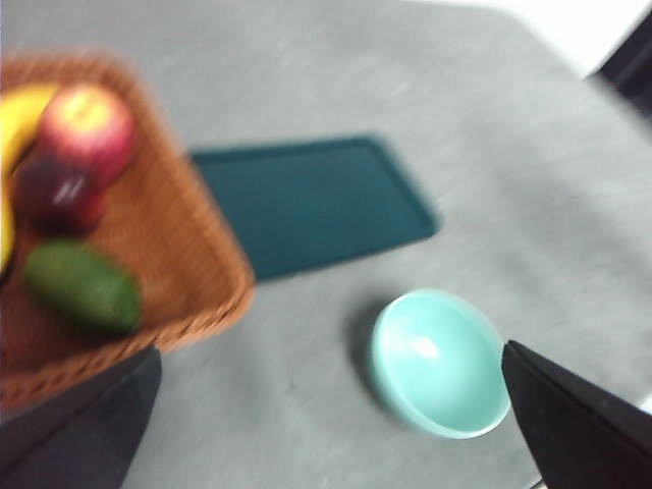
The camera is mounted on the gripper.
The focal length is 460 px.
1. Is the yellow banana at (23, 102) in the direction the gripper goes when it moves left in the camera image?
Yes.
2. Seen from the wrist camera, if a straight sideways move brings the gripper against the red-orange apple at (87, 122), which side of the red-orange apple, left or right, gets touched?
Right.
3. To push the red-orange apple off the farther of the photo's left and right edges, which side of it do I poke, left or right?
Left.
